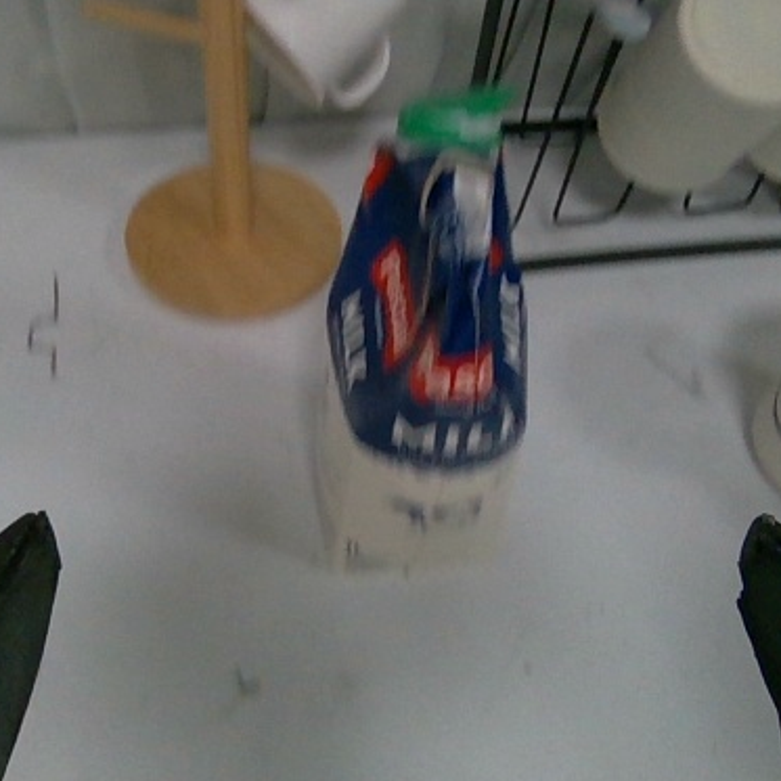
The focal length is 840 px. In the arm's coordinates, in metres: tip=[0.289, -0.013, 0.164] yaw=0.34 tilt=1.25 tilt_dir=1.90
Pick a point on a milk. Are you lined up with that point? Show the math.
Milk: at (428, 365)
Going straight down, the gripper lands: below the image
Error right in the image: about 0.029 m
Error up in the image: about 0.102 m
Image right, in the arm's axes = (cos(yaw), sin(yaw)) = (cos(0.34), sin(0.34)) = (0.943, 0.333)
Image up, in the arm's axes = (-sin(yaw), cos(yaw)) = (-0.333, 0.943)
Move = error right * image right + error up * image up = 0.029 * (0.943, 0.333) + 0.102 * (-0.333, 0.943) = (-0.007, 0.106) m
Target = tip + move = (0.289, -0.013) + (-0.007, 0.106) = (0.282, 0.093) m
Length of the move = sqrt((-0.007)^2 + 0.106^2) = 0.106 m
Lined up (within 0.02 m)? 0.106 >= 0.02, so no
